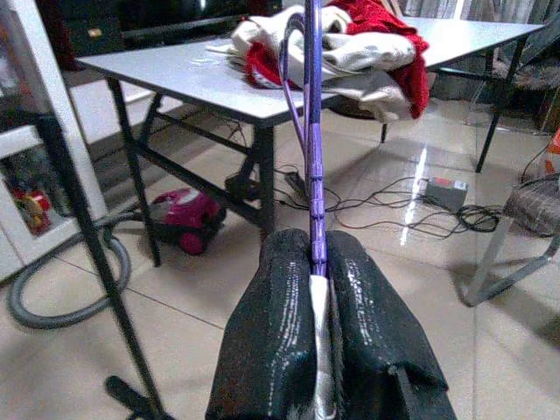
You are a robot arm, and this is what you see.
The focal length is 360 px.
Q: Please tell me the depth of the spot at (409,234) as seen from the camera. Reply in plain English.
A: The range from the camera to the spot at (409,234) is 129.2 cm.
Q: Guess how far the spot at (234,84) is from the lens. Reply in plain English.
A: The range from the camera to the spot at (234,84) is 67.0 cm.
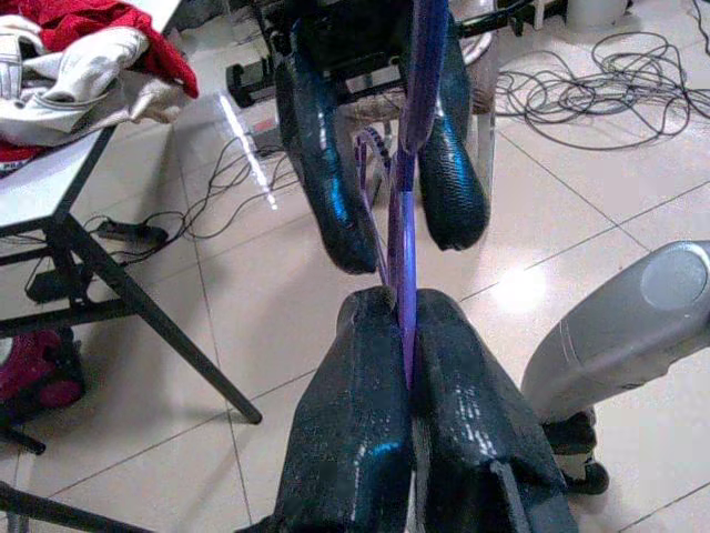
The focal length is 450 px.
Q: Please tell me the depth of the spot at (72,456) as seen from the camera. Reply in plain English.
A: The range from the camera to the spot at (72,456) is 102.1 cm.
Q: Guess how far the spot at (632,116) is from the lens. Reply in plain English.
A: The range from the camera to the spot at (632,116) is 130.9 cm.
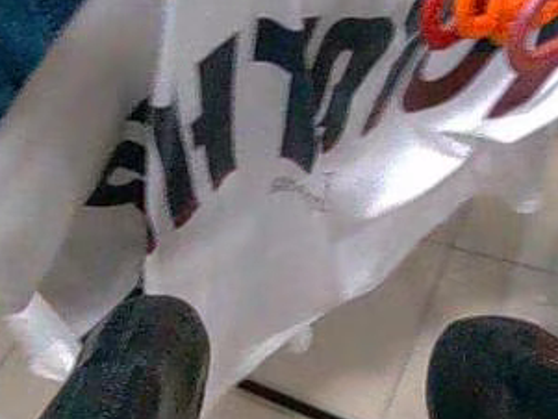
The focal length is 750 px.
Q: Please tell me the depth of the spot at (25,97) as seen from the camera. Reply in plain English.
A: The range from the camera to the spot at (25,97) is 32.9 cm.
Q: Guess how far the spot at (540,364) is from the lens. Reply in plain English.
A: The range from the camera to the spot at (540,364) is 8.0 cm.
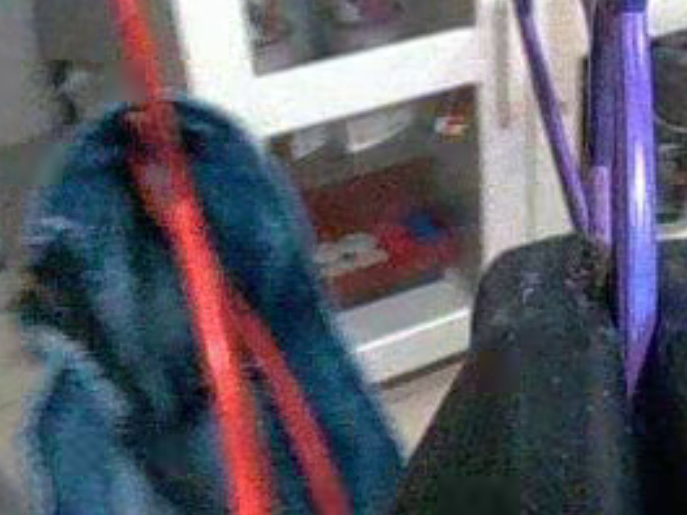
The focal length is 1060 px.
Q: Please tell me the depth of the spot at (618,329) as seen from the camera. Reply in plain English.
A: The range from the camera to the spot at (618,329) is 7.7 cm.
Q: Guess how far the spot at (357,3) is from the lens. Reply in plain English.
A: The range from the camera to the spot at (357,3) is 93.6 cm.
